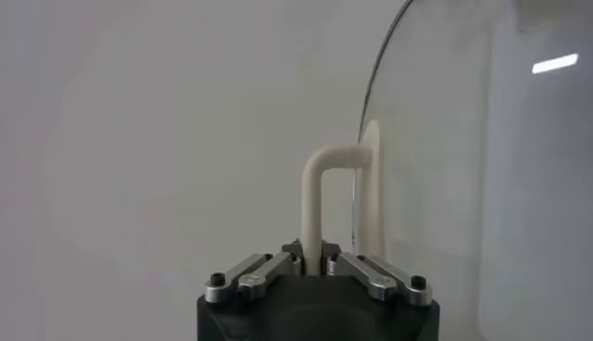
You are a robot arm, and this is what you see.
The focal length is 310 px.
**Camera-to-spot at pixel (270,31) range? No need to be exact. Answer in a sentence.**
Judging by eye, the spot at pixel (270,31) is 55 cm from the camera.

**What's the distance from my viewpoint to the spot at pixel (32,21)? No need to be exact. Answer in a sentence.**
The camera is separated from the spot at pixel (32,21) by 56 cm.

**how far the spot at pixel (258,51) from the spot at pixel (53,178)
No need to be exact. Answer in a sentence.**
The straight-line distance between the spot at pixel (258,51) and the spot at pixel (53,178) is 45 cm.

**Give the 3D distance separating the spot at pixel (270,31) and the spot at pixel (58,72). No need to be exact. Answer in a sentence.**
Measured point to point, the spot at pixel (270,31) and the spot at pixel (58,72) are 40 cm apart.

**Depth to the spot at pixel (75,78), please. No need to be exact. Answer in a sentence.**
The z-distance from the camera to the spot at pixel (75,78) is 56 cm.

